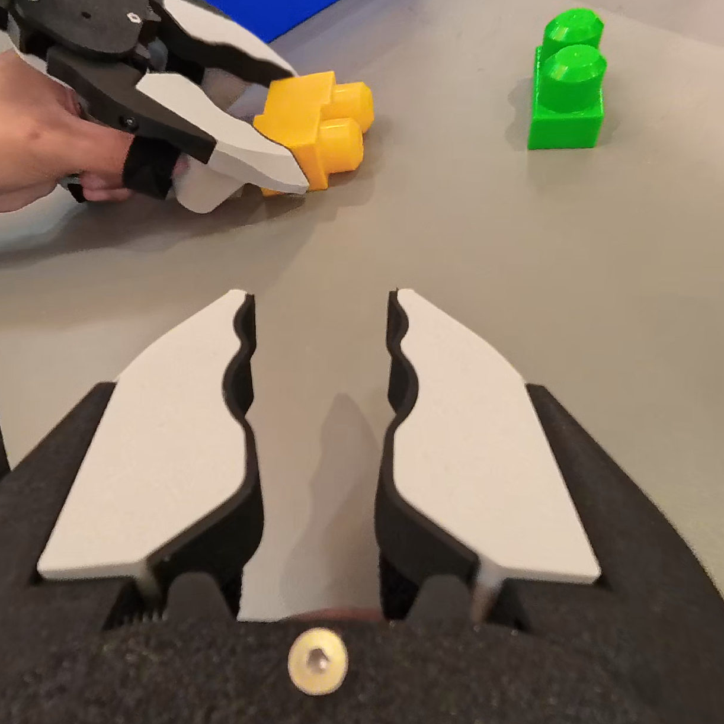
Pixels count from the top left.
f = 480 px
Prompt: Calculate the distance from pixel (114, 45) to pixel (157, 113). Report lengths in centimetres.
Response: 3.4

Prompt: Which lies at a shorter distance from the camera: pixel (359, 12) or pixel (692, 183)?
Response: pixel (692, 183)

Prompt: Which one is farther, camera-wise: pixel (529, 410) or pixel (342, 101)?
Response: pixel (342, 101)

